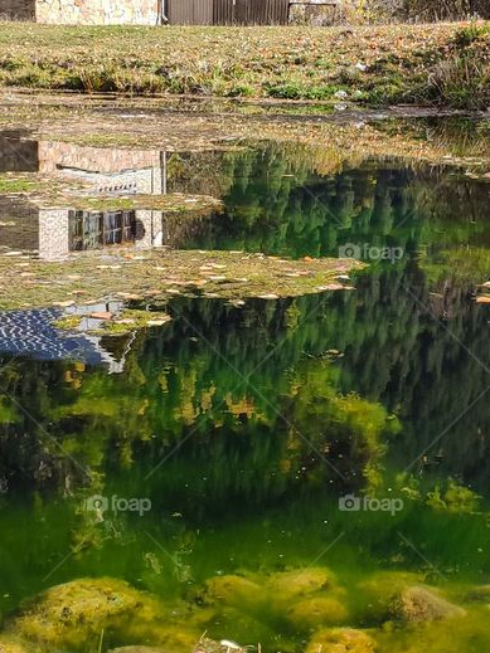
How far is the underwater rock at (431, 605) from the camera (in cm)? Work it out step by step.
Opposite edges: (395, 617), (462, 609)
True size ≈ 17.4 cm
Apparent size = √((462 - 395)² + (617 - 609)²) = 67 px
Focal length ≈ 1030 px
Distance = focal length · true size / apparent size = 1030 · 17.4 / 67 = 267.5 cm
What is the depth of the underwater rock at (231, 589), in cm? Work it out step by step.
Opposite edges: (202, 594), (268, 597)
True size ≈ 17.1 cm
Apparent size = √((268 - 202)² + (597 - 594)²) = 66 px
Distance = focal length · true size / apparent size = 1030 · 17.1 / 66 = 266.9 cm
